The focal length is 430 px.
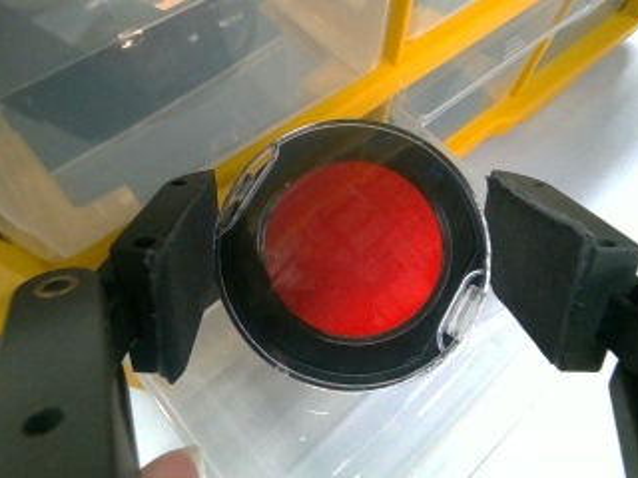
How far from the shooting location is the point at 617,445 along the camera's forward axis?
202 mm

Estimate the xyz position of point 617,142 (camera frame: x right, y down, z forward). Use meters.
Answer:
(0.194, -0.063, 0.278)

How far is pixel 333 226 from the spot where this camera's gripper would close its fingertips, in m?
0.020

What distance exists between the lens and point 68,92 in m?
0.083

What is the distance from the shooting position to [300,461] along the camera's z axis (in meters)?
0.199

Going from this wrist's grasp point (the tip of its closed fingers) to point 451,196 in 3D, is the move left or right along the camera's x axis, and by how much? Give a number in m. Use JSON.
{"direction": "right", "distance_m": 0.021}

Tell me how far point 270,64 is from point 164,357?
76 millimetres

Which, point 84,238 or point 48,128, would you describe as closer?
point 48,128

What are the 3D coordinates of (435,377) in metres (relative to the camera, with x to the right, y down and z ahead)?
(0.058, 0.069, 0.215)

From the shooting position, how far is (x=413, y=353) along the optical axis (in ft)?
0.273

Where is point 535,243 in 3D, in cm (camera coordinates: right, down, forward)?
(4.4, 0.1, 8.7)

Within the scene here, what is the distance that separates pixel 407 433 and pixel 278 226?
0.518 ft

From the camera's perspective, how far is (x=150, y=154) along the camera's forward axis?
0.341 feet

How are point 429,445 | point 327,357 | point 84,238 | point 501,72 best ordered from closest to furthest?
1. point 327,357
2. point 84,238
3. point 429,445
4. point 501,72

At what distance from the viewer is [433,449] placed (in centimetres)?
20.1

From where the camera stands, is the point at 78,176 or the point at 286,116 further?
the point at 286,116

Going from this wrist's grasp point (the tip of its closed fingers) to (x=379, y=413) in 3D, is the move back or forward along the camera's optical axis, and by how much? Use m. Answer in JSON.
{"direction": "forward", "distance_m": 0.100}

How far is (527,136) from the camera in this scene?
0.279 metres

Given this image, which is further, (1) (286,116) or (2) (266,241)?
(1) (286,116)

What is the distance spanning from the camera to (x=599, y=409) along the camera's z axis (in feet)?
0.685

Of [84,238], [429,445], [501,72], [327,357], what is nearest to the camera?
[327,357]

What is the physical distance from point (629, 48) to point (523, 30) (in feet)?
0.682

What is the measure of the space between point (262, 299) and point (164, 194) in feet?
0.103

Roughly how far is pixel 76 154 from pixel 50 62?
0.068ft

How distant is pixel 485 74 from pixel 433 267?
0.119 m

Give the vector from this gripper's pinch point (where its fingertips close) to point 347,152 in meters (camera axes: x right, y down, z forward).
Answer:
(0.000, -0.014, -0.017)

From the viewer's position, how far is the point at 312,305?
8.5 centimetres
